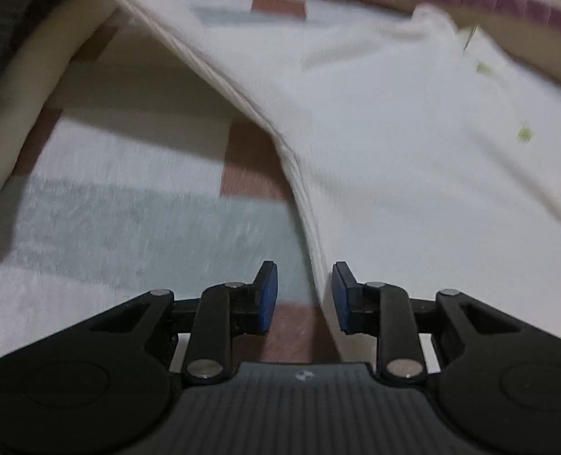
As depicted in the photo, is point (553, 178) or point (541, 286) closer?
point (541, 286)

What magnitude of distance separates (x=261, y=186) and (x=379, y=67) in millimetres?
198

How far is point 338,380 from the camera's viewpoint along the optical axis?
0.201 ft

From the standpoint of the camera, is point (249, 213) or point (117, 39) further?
point (117, 39)

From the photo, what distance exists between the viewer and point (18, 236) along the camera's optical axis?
169 millimetres

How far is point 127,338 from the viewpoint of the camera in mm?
71

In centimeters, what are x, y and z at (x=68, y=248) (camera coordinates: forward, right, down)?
(17.6, -12.6, 1.6)

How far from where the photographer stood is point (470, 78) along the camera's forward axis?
0.353 metres

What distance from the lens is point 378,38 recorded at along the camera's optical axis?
0.342m

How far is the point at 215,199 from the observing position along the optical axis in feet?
0.704

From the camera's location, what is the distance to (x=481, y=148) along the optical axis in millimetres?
281

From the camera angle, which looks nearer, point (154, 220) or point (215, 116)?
point (154, 220)

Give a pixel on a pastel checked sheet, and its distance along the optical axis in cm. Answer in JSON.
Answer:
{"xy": [115, 219], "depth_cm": 19.2}

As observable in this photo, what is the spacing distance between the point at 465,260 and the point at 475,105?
0.691ft

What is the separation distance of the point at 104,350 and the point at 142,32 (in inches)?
13.41

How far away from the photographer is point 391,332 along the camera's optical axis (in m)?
0.078

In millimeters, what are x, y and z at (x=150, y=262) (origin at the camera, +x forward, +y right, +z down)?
(184, -74, 21)

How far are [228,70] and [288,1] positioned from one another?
297 millimetres
